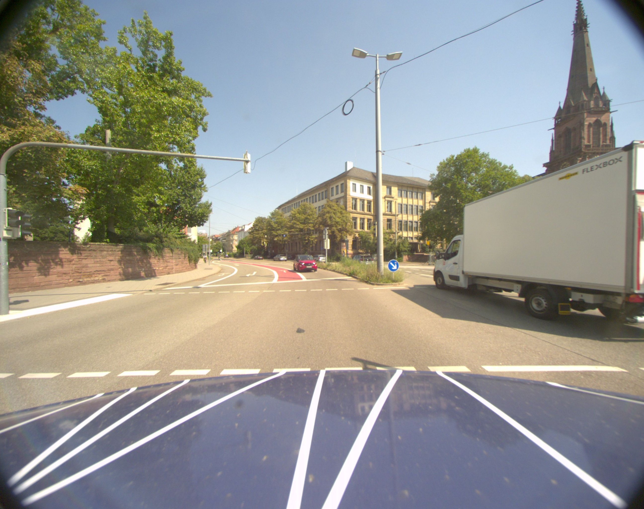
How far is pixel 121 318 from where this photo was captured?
6685 mm

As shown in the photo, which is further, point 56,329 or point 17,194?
point 17,194

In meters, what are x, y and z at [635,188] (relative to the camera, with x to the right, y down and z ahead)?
(4.88, -1.08, 3.53)

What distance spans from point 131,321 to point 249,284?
736 centimetres

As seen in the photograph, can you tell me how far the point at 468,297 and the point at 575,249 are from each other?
4364 mm

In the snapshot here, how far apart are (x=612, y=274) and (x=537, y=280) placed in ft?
4.35

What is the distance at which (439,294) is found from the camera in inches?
354

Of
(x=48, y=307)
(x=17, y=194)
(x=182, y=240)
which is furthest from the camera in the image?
(x=182, y=240)

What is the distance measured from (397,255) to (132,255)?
1541 inches

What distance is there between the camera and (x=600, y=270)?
3.95 m

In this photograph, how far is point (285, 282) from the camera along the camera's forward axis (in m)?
14.3

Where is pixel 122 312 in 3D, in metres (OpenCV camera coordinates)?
(-6.65, 1.84, 7.50)

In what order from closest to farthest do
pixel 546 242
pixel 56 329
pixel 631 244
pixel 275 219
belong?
pixel 631 244 → pixel 546 242 → pixel 56 329 → pixel 275 219

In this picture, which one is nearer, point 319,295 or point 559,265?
point 559,265

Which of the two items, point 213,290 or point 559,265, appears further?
point 213,290

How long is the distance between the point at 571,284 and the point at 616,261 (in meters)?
0.81

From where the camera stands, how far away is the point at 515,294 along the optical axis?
632 cm

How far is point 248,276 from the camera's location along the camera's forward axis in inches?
731

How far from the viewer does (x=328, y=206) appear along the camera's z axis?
4702 centimetres

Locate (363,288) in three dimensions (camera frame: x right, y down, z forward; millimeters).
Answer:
(1955, 1516, 11028)

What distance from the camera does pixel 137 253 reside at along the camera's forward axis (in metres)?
15.6

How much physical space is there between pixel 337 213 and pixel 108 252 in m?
34.9

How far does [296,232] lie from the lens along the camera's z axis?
53.9 m
